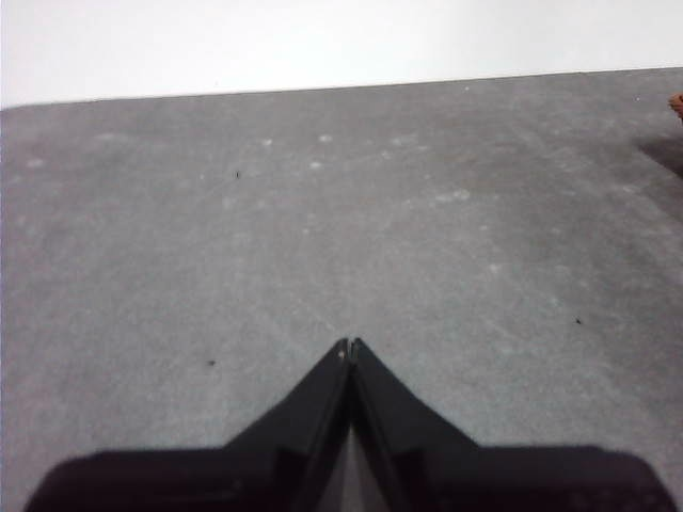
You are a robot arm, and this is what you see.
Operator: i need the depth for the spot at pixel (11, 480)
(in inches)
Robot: 8.6 inches.
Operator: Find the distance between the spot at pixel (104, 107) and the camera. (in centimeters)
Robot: The depth is 66.2 centimeters.
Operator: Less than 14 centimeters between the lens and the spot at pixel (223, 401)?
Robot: nope
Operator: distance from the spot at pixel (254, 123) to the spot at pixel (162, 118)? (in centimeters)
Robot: 12.2 centimeters or so.
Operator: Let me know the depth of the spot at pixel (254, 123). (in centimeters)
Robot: About 60.3 centimeters from the camera.
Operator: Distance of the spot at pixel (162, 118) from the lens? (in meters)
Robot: Approximately 0.621 meters.
